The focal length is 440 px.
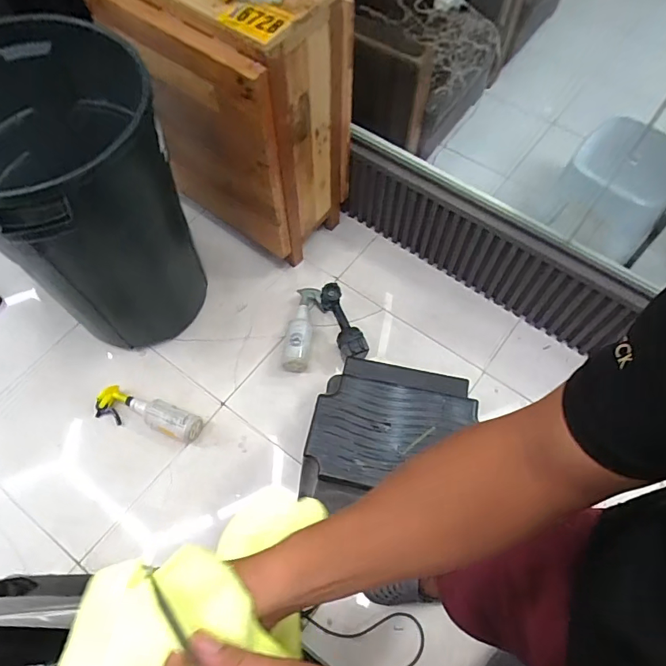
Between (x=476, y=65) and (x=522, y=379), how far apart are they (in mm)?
1050

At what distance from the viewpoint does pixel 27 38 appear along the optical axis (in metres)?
1.20

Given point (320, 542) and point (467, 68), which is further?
point (467, 68)

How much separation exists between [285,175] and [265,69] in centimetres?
28.4

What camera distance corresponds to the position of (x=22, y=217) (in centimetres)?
89.0

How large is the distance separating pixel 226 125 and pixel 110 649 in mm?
1217

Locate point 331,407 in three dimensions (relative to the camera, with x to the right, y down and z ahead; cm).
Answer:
(-0.4, 16.7, 95.0)

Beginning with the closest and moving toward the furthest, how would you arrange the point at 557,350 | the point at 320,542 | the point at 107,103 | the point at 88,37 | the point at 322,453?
1. the point at 320,542
2. the point at 322,453
3. the point at 88,37
4. the point at 107,103
5. the point at 557,350

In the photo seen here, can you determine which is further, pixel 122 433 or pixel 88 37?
pixel 122 433

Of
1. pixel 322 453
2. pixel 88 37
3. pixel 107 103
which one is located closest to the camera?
pixel 322 453

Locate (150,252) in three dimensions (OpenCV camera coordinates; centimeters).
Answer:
(-51.6, -21.6, 130.0)

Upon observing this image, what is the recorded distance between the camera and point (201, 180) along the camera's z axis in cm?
145.7

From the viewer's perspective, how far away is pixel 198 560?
25.3 centimetres

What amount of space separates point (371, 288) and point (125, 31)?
0.95 meters

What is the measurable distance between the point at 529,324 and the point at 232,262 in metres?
1.02

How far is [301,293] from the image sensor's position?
151.5 cm

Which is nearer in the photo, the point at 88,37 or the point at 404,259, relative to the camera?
the point at 88,37

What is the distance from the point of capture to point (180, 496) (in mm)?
1246

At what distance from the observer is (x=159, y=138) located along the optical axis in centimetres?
111.7

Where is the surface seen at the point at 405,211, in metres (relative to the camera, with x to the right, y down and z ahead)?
(0.233, -0.375, 1.500)

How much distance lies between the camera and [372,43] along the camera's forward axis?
4.660 feet

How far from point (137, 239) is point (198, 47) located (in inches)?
18.67

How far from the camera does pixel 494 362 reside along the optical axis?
1450mm
